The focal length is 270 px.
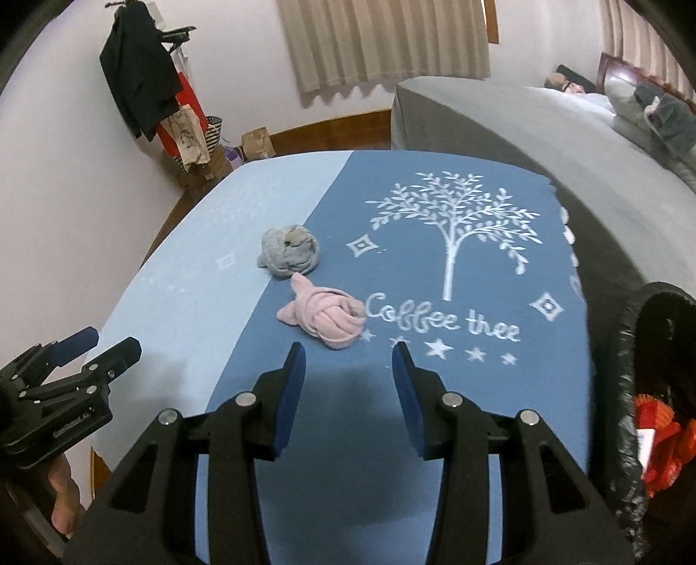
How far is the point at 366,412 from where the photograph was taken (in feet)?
0.554

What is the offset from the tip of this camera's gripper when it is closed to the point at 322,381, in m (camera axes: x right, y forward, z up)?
(-0.021, 0.060, -0.034)

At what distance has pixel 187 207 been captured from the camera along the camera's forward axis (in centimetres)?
147.9

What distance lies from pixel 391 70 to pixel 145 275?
6.780 feet

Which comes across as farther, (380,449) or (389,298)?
(389,298)

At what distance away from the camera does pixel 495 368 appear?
0.553ft

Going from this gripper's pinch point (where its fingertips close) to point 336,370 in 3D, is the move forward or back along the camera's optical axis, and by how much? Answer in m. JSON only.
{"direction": "forward", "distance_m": 0.064}

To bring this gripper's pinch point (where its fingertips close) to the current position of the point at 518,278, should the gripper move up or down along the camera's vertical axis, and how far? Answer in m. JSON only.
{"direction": "up", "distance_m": 0.043}

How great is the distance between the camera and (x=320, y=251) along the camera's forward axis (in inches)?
10.95

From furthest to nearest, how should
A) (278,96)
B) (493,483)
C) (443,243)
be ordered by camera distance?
(278,96), (443,243), (493,483)

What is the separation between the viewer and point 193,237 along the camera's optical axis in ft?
1.179

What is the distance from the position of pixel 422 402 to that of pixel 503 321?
0.496ft

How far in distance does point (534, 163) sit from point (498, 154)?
16.7 cm

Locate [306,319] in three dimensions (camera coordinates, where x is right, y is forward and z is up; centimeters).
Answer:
(-3.1, 19.2, -2.5)

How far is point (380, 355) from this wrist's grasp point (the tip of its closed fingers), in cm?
7.1

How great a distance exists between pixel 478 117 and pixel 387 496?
99.1 centimetres

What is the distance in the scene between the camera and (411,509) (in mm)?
120

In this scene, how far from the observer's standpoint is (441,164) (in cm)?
35.6

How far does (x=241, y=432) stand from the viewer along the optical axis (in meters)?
0.061

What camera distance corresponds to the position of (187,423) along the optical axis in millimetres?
66

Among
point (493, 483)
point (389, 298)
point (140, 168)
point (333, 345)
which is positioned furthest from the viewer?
point (140, 168)

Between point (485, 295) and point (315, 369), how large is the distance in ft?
0.505

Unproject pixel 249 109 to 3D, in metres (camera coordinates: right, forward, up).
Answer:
(-0.787, 1.640, 1.371)

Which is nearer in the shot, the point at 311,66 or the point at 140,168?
the point at 140,168

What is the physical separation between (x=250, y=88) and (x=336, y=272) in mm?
2071

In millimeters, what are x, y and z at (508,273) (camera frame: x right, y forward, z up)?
(148, 218, 12)

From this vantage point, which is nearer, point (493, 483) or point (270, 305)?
point (493, 483)
